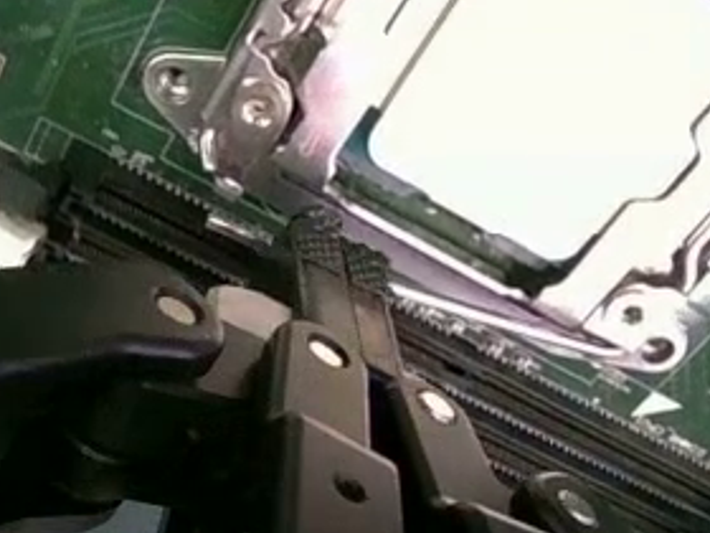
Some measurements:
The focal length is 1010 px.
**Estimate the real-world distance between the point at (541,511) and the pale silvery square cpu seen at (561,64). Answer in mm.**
The distance is about 64 mm.

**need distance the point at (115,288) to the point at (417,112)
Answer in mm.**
Best guess: 59 mm.

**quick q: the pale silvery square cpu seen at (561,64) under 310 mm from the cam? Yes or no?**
yes

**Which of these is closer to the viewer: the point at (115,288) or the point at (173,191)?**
Looks like the point at (115,288).

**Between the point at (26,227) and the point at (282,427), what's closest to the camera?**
That would be the point at (282,427).

